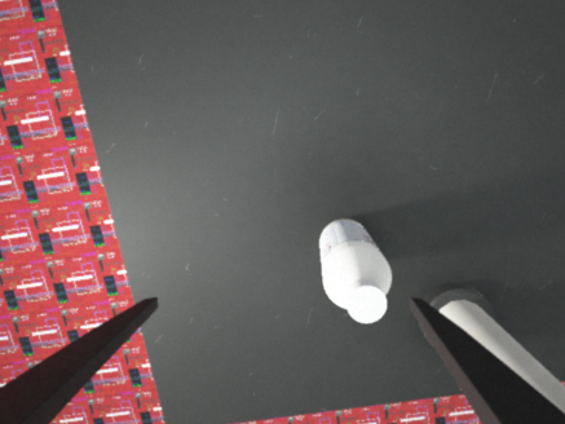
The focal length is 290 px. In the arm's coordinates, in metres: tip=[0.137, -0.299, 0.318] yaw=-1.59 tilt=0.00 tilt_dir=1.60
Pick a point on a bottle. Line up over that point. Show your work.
Bottle: pixel (354, 270)
Spot straight below the gripper: (302, 196)
Error right in the image ≈ 0.047 m
Error up in the image ≈ -0.043 m
Image right, in the arm's axes = (cos(yaw), sin(yaw)) = (cos(-1.59), sin(-1.59)) = (-0.019, -1.000)
Image up, in the arm's axes = (-sin(yaw), cos(yaw)) = (1.000, -0.019)
Move = error right · image right + error up · image up = 0.047 · (-0.019, -1.000) + (-0.043) · (1.000, -0.019) = (-0.044, -0.046) m
Target = tip + move = (0.137, -0.299) + (-0.044, -0.046) = (0.093, -0.345) m
Distance to move = √((-0.044)² + (-0.046)²) = 0.064 m
Lined up to begin with (within 0.02 m)? 0.064 ≥ 0.02, so no
